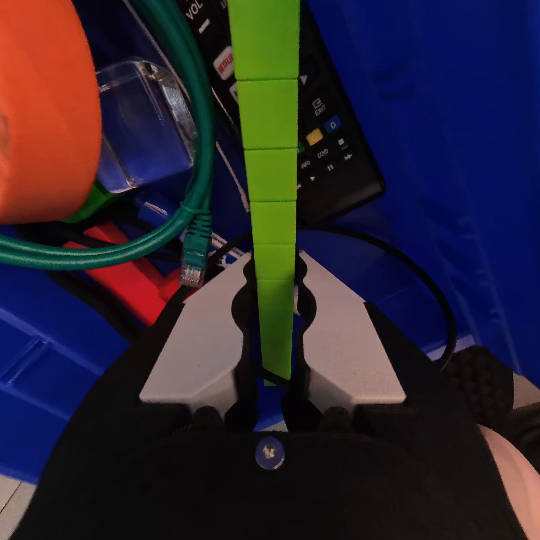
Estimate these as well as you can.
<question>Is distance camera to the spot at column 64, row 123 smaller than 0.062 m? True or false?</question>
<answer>false</answer>
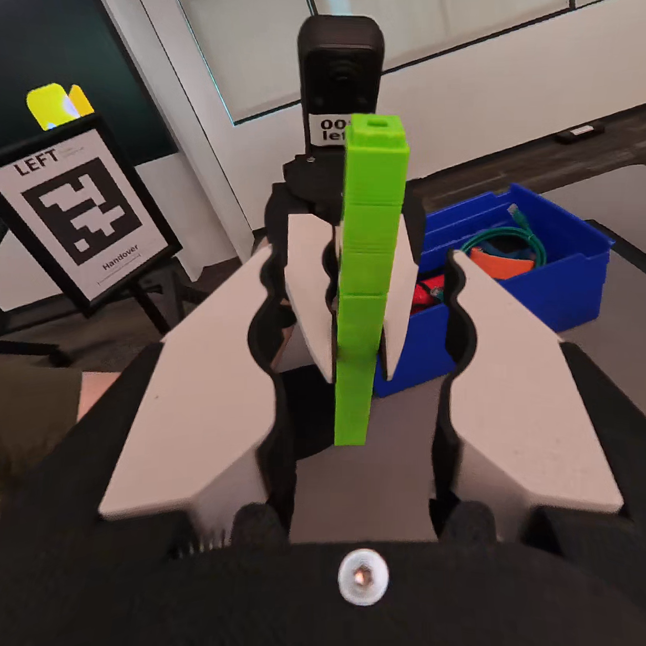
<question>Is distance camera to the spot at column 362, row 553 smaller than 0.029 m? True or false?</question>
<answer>false</answer>
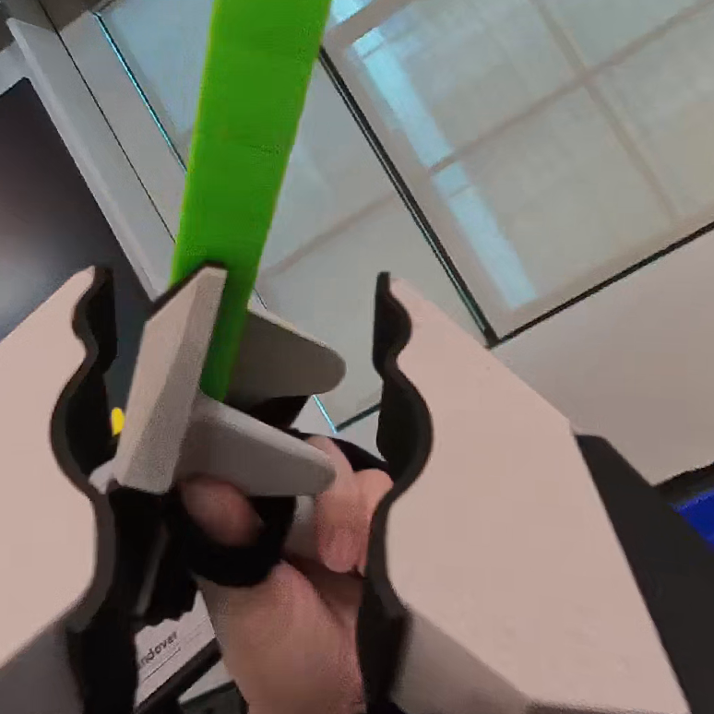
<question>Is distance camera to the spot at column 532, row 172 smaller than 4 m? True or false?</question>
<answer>true</answer>
